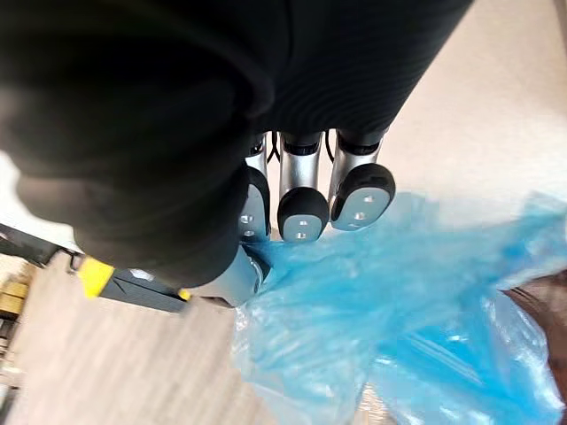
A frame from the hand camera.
camera to the spot at pixel (90, 191) distance pls
Report lengths in metres.
0.047 metres
From the spot at pixel (90, 191), how far is the spot at pixel (458, 309)? Report lengths in metres.
0.173 metres
How far back from the lens is the spot at pixel (336, 102)? Report lengths in metres.
0.067 metres
